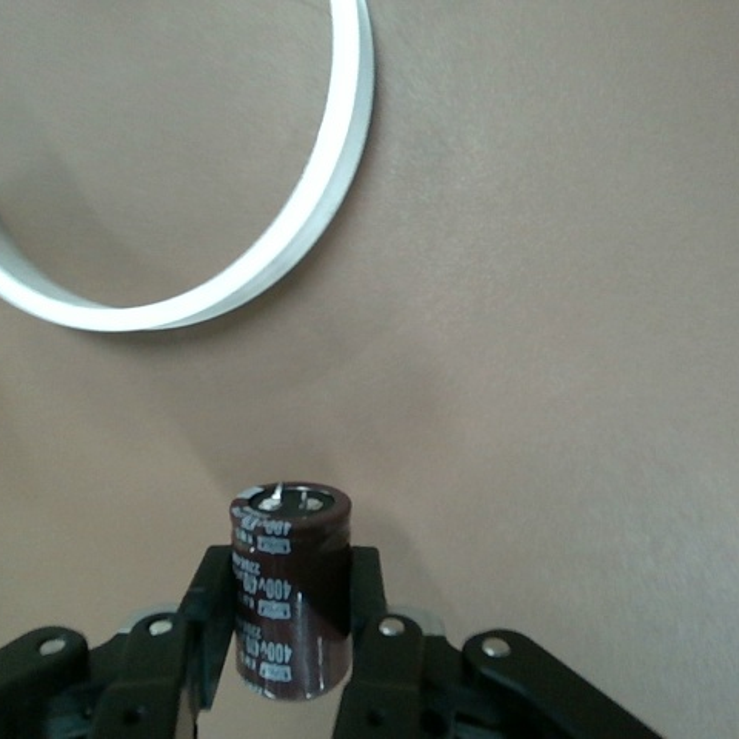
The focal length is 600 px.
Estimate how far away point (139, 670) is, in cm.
10.1
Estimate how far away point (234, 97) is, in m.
0.20
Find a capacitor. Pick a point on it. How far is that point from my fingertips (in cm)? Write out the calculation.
Where the fingertips would meet: at (290, 601), depth ≈ 16.4 cm
Capacitor: at (288, 581), depth ≈ 13.7 cm
Forward = object depth - fingertip depth = 13.7 - 16.4 = -2.7 cm
Right of the fingertips ≈ 0.1 cm
Down from the fingertips ≈ -1.5 cm
Distance = √(forward² + right² + down²) = √((-2.7)² + 0.1² + (-1.5)²) = 3.1 cm
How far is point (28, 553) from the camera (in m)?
0.24
